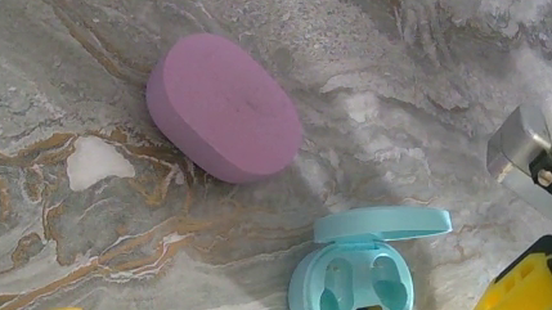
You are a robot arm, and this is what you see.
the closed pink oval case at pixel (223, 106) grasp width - 5.7 cm.
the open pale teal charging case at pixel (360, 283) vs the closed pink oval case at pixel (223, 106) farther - The open pale teal charging case.
